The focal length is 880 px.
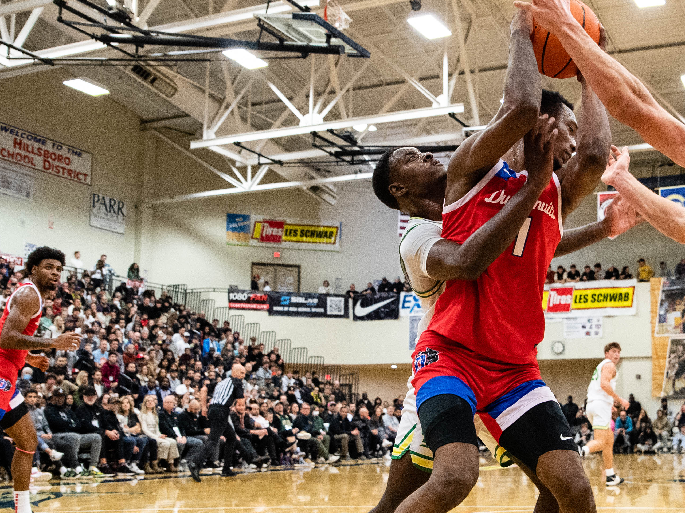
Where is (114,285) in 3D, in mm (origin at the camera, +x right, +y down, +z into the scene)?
(-6063, 831, 25178)

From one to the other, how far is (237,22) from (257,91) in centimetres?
1090

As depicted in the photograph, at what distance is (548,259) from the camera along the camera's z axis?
3.24 meters

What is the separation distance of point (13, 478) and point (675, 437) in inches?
814

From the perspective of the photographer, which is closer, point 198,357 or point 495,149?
point 495,149

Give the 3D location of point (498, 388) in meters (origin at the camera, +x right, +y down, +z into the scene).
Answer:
(0.54, 0.46, 3.00)

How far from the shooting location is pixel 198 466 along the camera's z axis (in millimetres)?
13978

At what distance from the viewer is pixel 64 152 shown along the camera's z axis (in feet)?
85.2

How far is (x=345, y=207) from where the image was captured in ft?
105

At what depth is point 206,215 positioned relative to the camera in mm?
30159

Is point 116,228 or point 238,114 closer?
point 238,114

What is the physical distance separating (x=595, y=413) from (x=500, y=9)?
1100 cm

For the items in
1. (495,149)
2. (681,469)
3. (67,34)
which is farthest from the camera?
(67,34)

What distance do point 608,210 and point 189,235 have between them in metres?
27.0

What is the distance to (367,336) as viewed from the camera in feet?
95.1

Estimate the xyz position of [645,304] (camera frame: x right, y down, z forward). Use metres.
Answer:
(9.04, 1.41, 25.28)

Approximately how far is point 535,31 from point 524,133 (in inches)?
19.0

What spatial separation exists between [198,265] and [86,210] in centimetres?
439

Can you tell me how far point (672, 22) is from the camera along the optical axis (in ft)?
63.5

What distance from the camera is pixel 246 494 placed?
10.5m

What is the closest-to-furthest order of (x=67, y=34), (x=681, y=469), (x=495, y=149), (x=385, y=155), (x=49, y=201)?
(x=495, y=149) < (x=385, y=155) < (x=681, y=469) < (x=67, y=34) < (x=49, y=201)

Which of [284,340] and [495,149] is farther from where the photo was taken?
[284,340]

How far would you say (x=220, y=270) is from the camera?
30416mm
